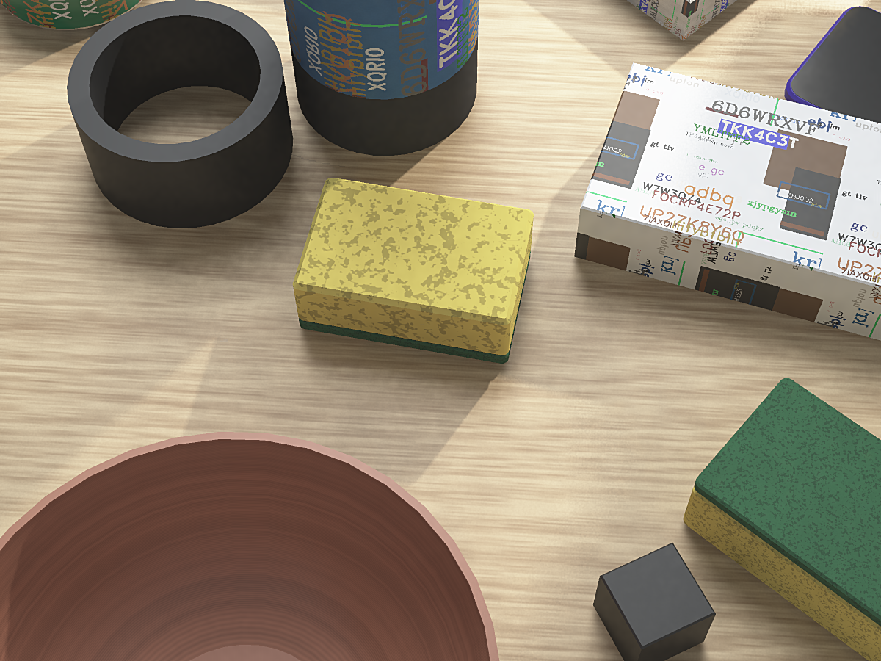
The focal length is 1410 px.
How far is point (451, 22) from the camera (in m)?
0.61
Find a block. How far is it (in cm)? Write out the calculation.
Location: (653, 607)
Edge pixels: (607, 630), (698, 585)
Span in pixels = √((698 − 607)² + (630 − 585)²) = 102 px
Physical span ≈ 4.0 cm
Distance from the camera = focal length × physical span / span in pixels = 1410 × 4.0 / 102 = 55.3 cm
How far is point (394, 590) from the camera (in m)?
0.52
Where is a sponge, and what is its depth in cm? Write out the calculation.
Location: (414, 269)
Edge pixels: (303, 249), (523, 288)
Span in pixels = √((523 − 303)² + (288 − 249)²) = 223 px
Physical span ≈ 9.4 cm
Distance from the camera = focal length × physical span / span in pixels = 1410 × 9.4 / 223 = 59.4 cm
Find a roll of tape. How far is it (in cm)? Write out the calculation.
Location: (167, 63)
Edge pixels: (78, 130), (286, 98)
Span in pixels = √((286 − 78)² + (130 − 98)²) = 210 px
Physical span ≈ 9.1 cm
Distance from the camera = focal length × physical span / span in pixels = 1410 × 9.1 / 210 = 61.1 cm
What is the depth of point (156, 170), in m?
0.61
